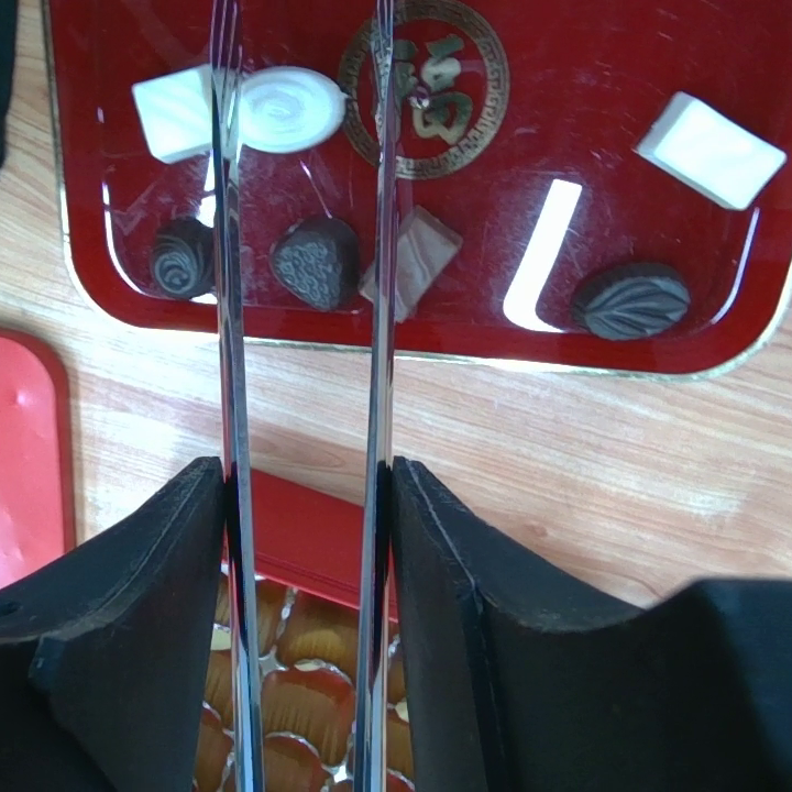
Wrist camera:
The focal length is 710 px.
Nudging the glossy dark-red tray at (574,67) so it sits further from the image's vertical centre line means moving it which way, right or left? Right.
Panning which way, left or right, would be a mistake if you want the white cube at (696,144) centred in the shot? Left.
